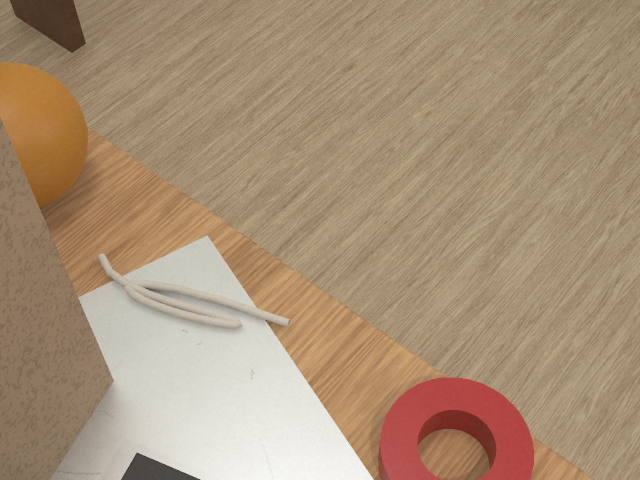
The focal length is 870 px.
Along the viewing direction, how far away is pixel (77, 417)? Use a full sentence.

Pixel (77, 417) appears at a camera distance of 372 mm.

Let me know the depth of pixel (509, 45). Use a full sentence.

From where the picture was taken, pixel (509, 45) is about 1822 mm away.

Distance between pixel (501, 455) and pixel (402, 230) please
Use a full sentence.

The 3D distance between pixel (501, 455) and pixel (402, 230) comes to 1191 mm.

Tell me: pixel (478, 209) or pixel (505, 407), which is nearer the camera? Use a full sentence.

Of the two, pixel (478, 209) and pixel (505, 407), the one nearest the camera is pixel (505, 407).

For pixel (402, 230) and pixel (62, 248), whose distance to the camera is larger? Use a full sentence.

Comparing how far pixel (402, 230) and pixel (62, 248) are from the camera, the farther is pixel (402, 230).

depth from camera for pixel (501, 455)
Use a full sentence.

The camera is separated from pixel (501, 455) by 352 mm.

